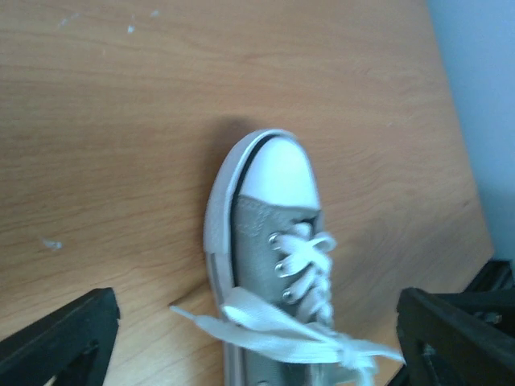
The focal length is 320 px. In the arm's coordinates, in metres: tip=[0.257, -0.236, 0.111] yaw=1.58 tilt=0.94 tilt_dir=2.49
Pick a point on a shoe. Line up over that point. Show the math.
Shoe: pixel (267, 244)
Where the gripper would land: (138, 294)
Offset right in the picture ≈ 0.055 m
Offset up in the picture ≈ 0.027 m
Picture right, in the arm's axes = (cos(yaw), sin(yaw)) = (cos(1.58), sin(1.58)) = (-0.009, 1.000)
Picture up, in the arm's axes = (-sin(yaw), cos(yaw)) = (-1.000, -0.009)
Move = offset right · picture right + offset up · picture up = 0.055 · (-0.009, 1.000) + 0.027 · (-1.000, -0.009) = (-0.027, 0.055) m
Target = tip + move = (0.257, -0.236) + (-0.027, 0.055) = (0.230, -0.181) m
Length of the move = √((-0.027)² + 0.055²) = 0.061 m
Already lined up (within 0.02 m)? 0.061 ≥ 0.02, so no
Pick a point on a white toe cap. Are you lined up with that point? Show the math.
White toe cap: pixel (279, 177)
Where the gripper would land: (138, 294)
Offset right in the picture ≈ 0.066 m
Offset up in the picture ≈ 0.069 m
Picture right, in the arm's axes = (cos(yaw), sin(yaw)) = (cos(1.58), sin(1.58)) = (-0.009, 1.000)
Picture up, in the arm's axes = (-sin(yaw), cos(yaw)) = (-1.000, -0.009)
Move = offset right · picture right + offset up · picture up = 0.066 · (-0.009, 1.000) + 0.069 · (-1.000, -0.009) = (-0.070, 0.065) m
Target = tip + move = (0.257, -0.236) + (-0.070, 0.065) = (0.187, -0.171) m
Length of the move = √((-0.070)² + 0.065²) = 0.096 m
Lined up (within 0.02 m)? 0.096 ≥ 0.02, so no
